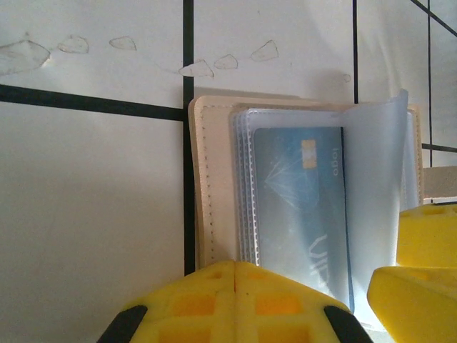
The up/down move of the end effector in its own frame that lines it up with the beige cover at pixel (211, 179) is 3.0cm up.
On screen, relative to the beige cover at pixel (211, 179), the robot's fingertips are lower.
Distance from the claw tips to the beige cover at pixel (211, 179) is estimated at 3.3cm.
